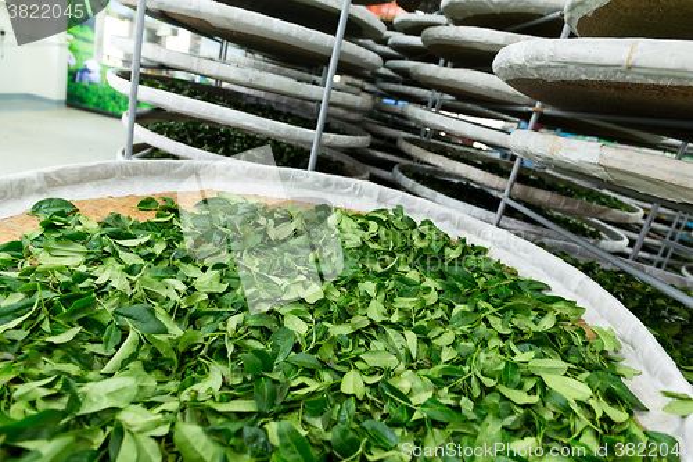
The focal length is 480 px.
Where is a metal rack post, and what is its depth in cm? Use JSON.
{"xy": [530, 126], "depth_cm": 175.0}
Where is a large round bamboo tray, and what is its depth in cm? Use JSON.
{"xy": [237, 117], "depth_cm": 172.1}
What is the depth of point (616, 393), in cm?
88.9
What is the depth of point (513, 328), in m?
1.03
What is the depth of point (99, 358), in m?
0.82
